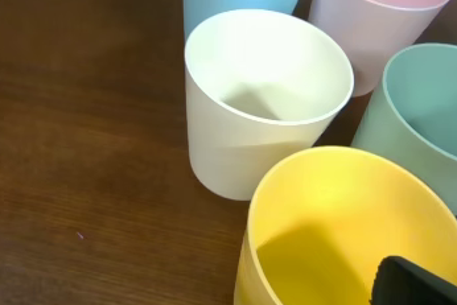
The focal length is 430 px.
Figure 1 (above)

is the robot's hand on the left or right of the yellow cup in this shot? left
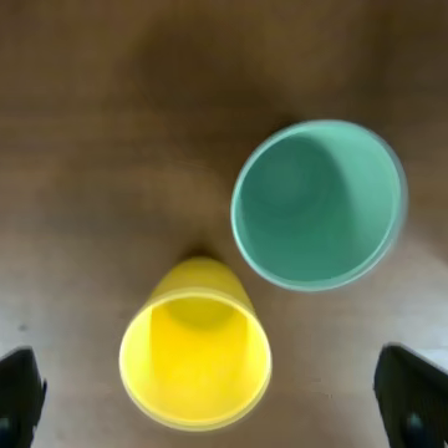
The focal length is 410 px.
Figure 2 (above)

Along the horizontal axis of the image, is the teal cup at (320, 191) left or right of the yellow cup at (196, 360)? right
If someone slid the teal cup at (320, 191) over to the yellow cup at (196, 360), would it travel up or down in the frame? down
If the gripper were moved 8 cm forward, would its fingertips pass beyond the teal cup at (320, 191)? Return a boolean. False
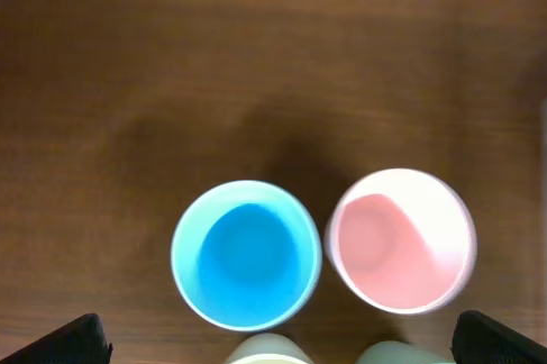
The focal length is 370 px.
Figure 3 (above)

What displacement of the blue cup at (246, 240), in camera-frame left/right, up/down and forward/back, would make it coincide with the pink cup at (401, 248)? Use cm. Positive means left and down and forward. -11.6, 0.6, -0.4
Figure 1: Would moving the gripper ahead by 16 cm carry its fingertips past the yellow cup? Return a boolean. True
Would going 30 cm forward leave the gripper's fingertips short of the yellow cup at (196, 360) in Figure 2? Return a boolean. False
